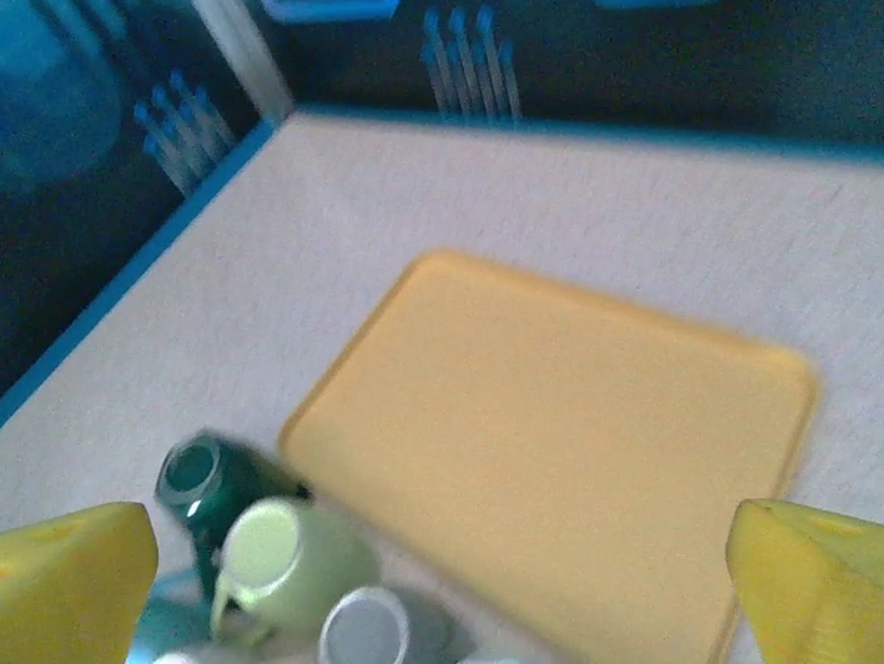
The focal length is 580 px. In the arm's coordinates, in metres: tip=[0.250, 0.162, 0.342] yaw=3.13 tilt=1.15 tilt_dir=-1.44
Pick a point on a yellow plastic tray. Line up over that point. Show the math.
Yellow plastic tray: at (562, 442)
Where the gripper would land: below the image
Gap right in the image ≈ -0.002 m
Gap up in the image ≈ 0.172 m
Image right, in the arm's axes = (cos(yaw), sin(yaw)) = (cos(3.13), sin(3.13)) = (-1.000, 0.012)
Image up, in the arm's axes = (-sin(yaw), cos(yaw)) = (-0.012, -1.000)
Move = gap right × image right + gap up × image up = -0.002 × (-1.000, 0.012) + 0.172 × (-0.012, -1.000) = (0.000, -0.172) m
Goal = tip + move = (0.250, 0.162) + (0.000, -0.172) = (0.250, -0.010) m
Distance to move = √(0.000² + (-0.172)²) = 0.172 m
Lined up to begin with (within 0.02 m)? 0.172 ≥ 0.02, so no
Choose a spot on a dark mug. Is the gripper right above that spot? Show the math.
Dark mug: at (213, 475)
Where the gripper would land: below the image
Gap right in the image ≈ -0.232 m
Gap up in the image ≈ 0.129 m
Image right, in the arm's axes = (cos(yaw), sin(yaw)) = (cos(3.13), sin(3.13)) = (-1.000, 0.012)
Image up, in the arm's axes = (-sin(yaw), cos(yaw)) = (-0.012, -1.000)
Move = gap right × image right + gap up × image up = -0.232 × (-1.000, 0.012) + 0.129 × (-0.012, -1.000) = (0.230, -0.132) m
Goal = tip + move = (0.250, 0.162) + (0.230, -0.132) = (0.480, 0.030) m
Distance to move = √(0.230² + (-0.132)²) = 0.265 m
Lined up (within 0.02 m)? 0.265 ≥ 0.02, so no
